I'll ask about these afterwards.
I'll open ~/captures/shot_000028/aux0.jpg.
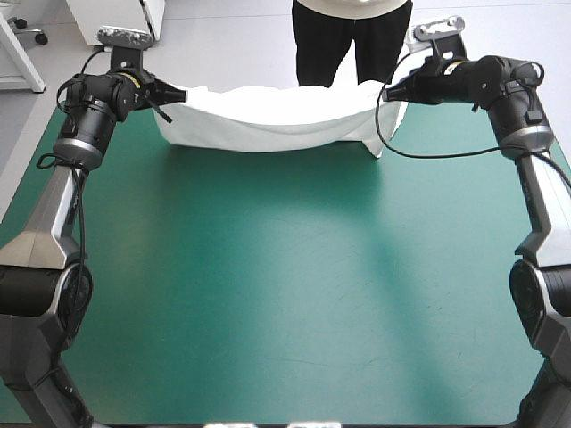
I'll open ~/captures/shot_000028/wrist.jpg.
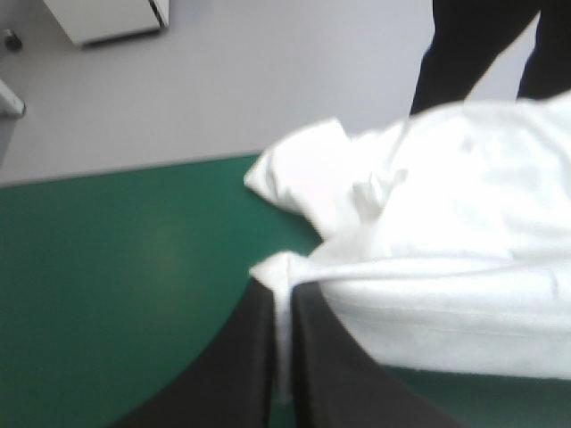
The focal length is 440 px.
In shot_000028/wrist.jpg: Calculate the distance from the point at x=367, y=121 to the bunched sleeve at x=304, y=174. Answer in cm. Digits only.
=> 120.1
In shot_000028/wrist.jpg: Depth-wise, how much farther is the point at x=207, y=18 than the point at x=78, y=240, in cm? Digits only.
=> 163.5
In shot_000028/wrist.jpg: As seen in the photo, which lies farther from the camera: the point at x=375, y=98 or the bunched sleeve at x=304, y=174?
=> point at x=375, y=98
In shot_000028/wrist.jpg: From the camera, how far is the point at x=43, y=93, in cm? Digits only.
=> 200.2
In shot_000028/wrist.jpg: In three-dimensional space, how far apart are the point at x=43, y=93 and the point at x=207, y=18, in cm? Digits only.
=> 81.2
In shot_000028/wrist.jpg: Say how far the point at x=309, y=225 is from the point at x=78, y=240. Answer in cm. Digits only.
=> 22.9
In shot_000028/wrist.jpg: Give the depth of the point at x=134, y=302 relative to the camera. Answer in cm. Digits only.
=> 39.1
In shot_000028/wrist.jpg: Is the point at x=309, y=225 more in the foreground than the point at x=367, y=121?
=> yes
